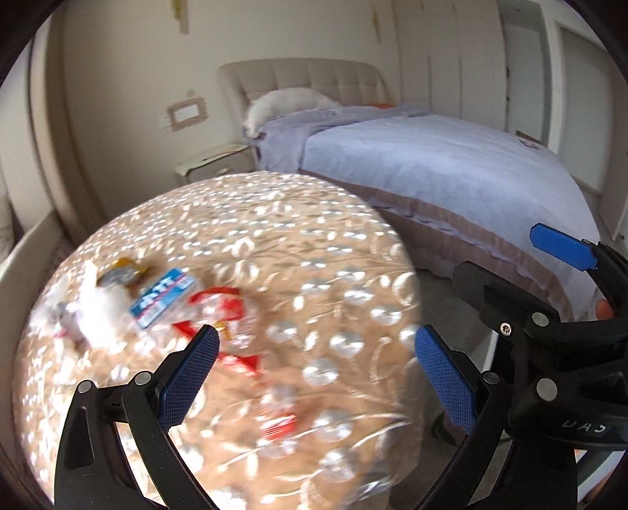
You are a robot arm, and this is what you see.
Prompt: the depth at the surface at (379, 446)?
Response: 11.7 cm

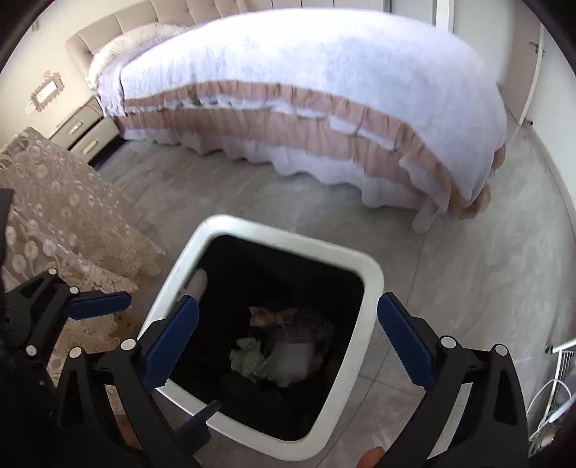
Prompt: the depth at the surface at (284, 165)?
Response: 61.4 cm

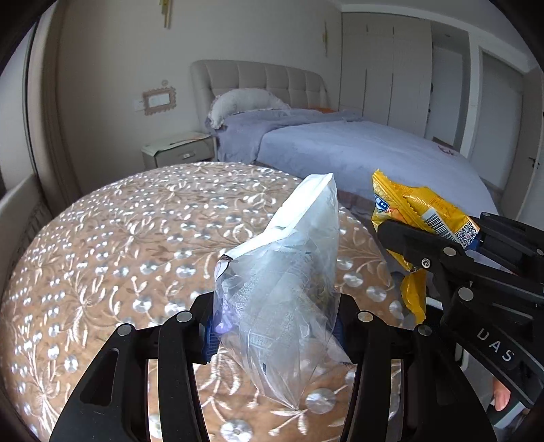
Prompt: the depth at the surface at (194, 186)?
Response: 44.0 cm

